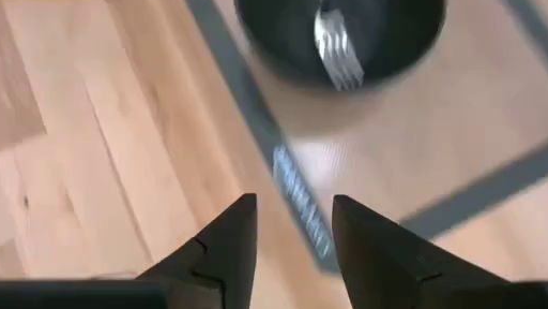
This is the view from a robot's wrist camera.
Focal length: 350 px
estimated depth of pixel (110, 9) - 31.0 cm
camera-to-pixel (75, 128) distance - 28.9 cm
d(pixel (110, 9), pixel (201, 164)) - 16.9 cm
pixel (166, 72) depth from viewpoint - 30.1 cm
